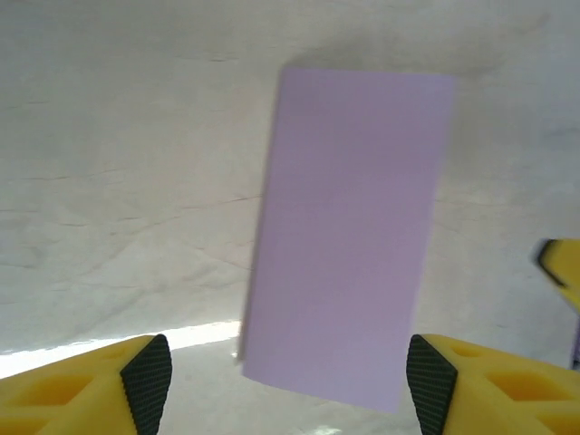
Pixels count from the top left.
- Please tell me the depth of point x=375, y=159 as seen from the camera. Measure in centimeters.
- 21.5 centimeters
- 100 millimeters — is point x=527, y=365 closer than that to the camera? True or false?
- True
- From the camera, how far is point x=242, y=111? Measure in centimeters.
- 21.1 centimeters
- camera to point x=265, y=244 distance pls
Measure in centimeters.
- 23.3 centimeters
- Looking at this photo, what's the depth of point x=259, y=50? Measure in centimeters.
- 21.1 centimeters
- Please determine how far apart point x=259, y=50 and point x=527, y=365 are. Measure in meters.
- 0.201 meters
